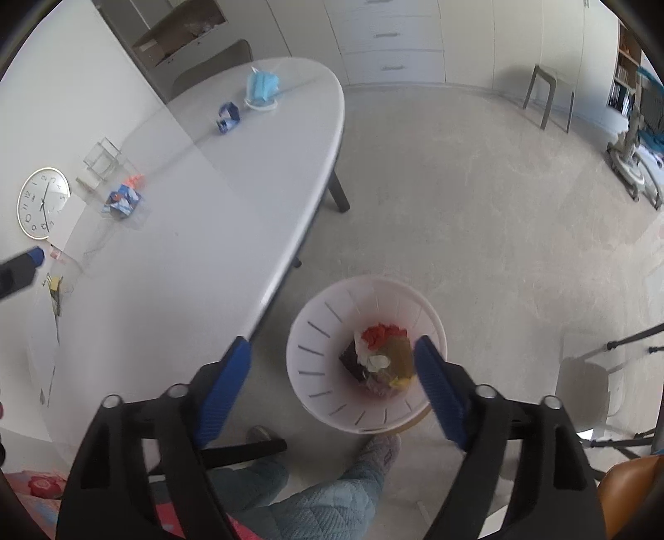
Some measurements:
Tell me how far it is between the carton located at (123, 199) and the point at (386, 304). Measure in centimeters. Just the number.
52.7

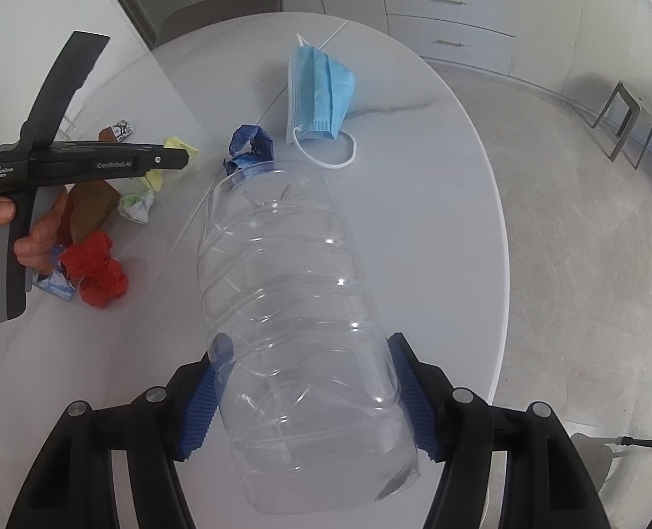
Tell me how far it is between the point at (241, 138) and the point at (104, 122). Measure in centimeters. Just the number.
45.8

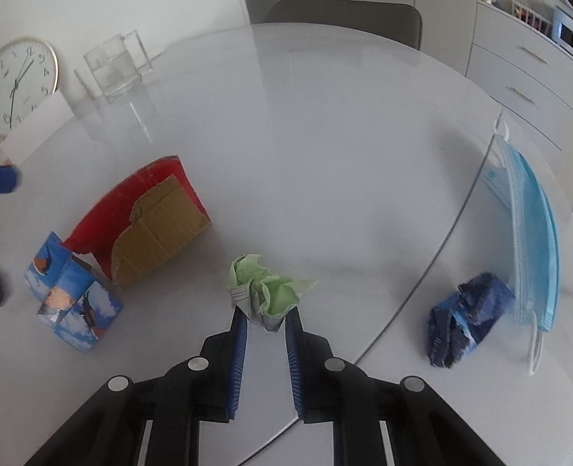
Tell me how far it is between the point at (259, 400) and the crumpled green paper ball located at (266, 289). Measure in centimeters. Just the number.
6.3

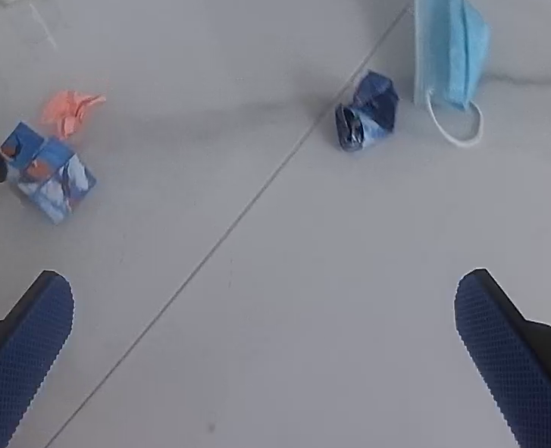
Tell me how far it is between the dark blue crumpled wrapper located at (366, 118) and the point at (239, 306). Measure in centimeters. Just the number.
15.1

